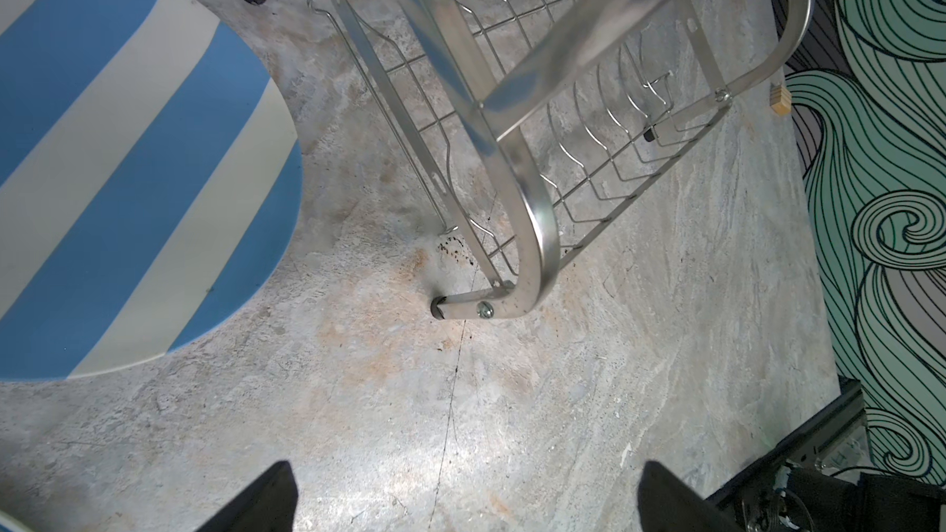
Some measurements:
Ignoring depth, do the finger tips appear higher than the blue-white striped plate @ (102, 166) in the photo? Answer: No.
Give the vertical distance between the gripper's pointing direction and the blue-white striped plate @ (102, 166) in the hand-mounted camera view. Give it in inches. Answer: Up: 2.0 in.
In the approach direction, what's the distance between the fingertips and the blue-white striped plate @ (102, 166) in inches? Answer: 5.0 in.
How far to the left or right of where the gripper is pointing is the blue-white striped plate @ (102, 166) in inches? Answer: Left: 7.3 in.
